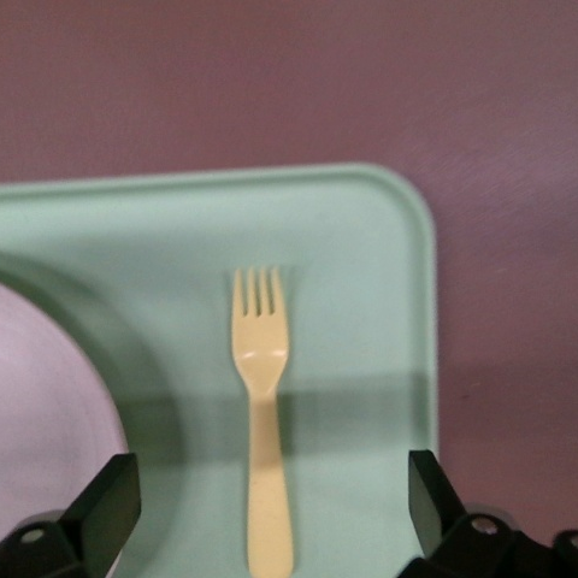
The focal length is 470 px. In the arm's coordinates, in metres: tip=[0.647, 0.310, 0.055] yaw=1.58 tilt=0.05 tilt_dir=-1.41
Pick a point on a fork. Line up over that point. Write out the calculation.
Fork: pixel (263, 422)
Going straight down, the gripper lands at: (287, 402)
Gap right in the image ≈ -0.012 m
Gap up in the image ≈ -0.009 m
Image right, in the arm's axes = (cos(yaw), sin(yaw)) = (cos(1.58), sin(1.58)) = (-0.009, 1.000)
Image up, in the arm's axes = (-sin(yaw), cos(yaw)) = (-1.000, -0.009)
Move = gap right × image right + gap up × image up = -0.012 × (-0.009, 1.000) + (-0.009) × (-1.000, -0.009) = (0.009, -0.012) m
Target = tip + move = (0.647, 0.310) + (0.009, -0.012) = (0.656, 0.298) m
Length of the move = √(0.009² + (-0.012)²) = 0.015 m
Lined up before moving (within 0.02 m)? 0.015 < 0.02, so yes
